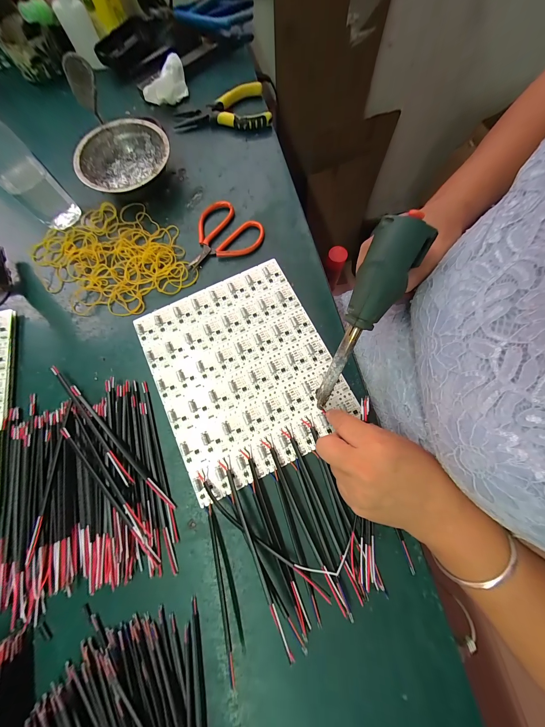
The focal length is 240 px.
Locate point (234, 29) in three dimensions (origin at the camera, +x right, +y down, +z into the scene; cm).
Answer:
(-5.6, -49.7, 35.9)

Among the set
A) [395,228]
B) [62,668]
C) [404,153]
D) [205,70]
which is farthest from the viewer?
[404,153]

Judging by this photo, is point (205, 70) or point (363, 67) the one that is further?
point (363, 67)

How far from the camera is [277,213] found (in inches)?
13.41

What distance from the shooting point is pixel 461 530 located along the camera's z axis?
18.4 cm

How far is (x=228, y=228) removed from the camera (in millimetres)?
340

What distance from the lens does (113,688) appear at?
0.210m

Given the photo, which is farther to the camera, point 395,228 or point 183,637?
point 183,637

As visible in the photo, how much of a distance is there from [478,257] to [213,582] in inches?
14.21

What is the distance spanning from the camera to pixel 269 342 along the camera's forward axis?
29.8cm

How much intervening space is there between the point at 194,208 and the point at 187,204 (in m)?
0.012

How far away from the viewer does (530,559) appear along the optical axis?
0.596 ft

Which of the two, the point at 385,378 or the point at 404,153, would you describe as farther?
the point at 404,153

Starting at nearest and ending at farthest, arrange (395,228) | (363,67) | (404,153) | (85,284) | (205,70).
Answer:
(395,228) < (85,284) < (205,70) < (363,67) < (404,153)

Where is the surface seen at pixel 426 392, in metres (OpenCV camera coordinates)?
(0.129, 0.024, 0.201)

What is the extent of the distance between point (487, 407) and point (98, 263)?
0.445m

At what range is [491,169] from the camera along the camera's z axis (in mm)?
228

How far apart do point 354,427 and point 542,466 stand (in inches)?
4.43

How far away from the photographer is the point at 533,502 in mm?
145

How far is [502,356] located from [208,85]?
1.874 ft

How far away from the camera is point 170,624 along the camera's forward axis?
22.8cm

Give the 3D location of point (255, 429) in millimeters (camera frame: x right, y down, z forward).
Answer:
(-19, 75, 273)

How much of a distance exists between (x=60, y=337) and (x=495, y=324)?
446 mm
